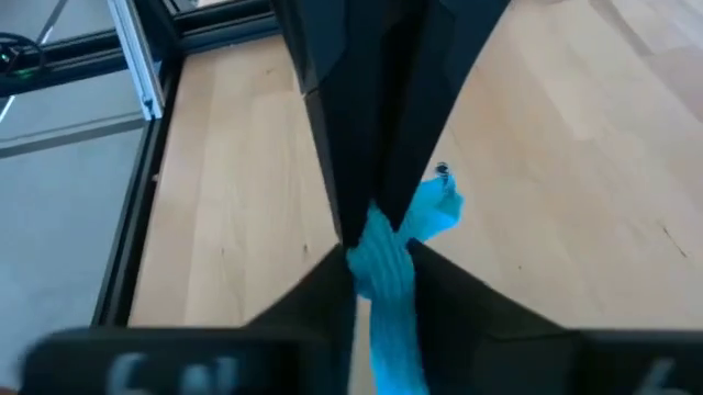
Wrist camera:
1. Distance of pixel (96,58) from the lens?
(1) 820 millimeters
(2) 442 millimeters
2
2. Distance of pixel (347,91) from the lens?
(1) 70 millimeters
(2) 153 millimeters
1
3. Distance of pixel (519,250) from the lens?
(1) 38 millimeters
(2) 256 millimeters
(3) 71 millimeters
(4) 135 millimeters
2
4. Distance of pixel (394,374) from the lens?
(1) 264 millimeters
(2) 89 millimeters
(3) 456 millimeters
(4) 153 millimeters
2
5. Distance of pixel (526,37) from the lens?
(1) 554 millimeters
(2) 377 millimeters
2
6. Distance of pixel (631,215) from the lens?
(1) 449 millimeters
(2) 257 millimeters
2
